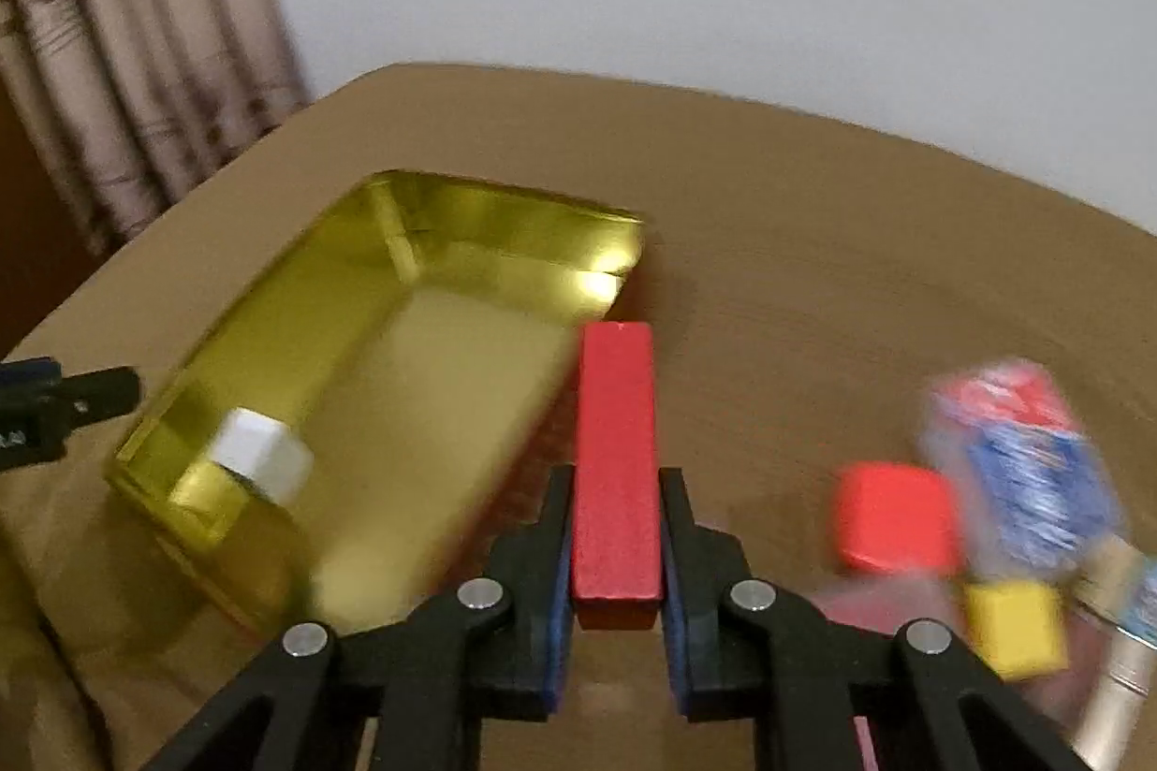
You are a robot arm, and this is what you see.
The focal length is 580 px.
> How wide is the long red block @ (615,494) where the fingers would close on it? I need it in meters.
About 0.015 m across.
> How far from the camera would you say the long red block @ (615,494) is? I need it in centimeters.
About 10.3 cm.
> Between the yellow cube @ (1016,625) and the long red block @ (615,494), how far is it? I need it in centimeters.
About 15.0 cm apart.
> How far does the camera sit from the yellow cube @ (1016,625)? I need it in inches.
It's roughly 5.2 in from the lens.
